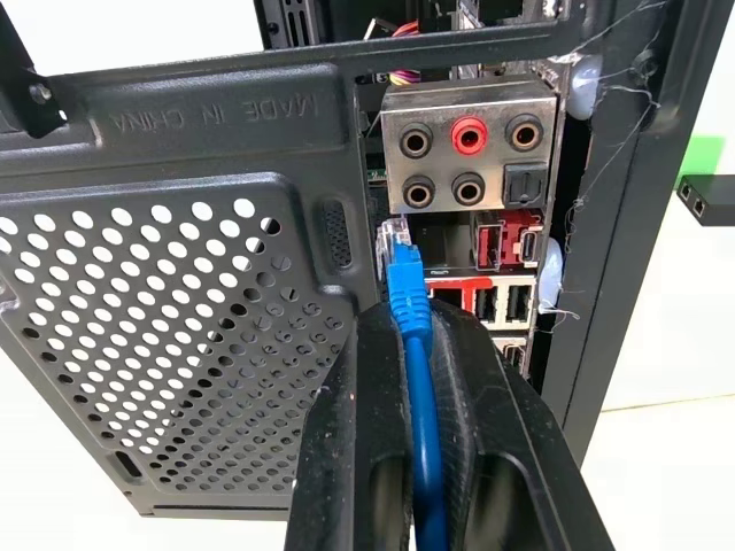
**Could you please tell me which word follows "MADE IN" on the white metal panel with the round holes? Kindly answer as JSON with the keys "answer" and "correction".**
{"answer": "CHINA", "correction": "The metal panel is black, not white."}

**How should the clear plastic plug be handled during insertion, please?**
Gently, keeping it straight and aligned.

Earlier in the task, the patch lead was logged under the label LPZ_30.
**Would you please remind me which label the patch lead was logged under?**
LPZ_30

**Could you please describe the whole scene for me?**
A black gripper is holding a blue cable with a clear plastic plug up to the port area of a black metal computer case. The case has a panel full of round holes, and its ports include round audio jacks and USB sockets. The background is mostly white, with a small black box at the right edge.

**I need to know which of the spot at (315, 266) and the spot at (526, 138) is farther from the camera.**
The spot at (315, 266).

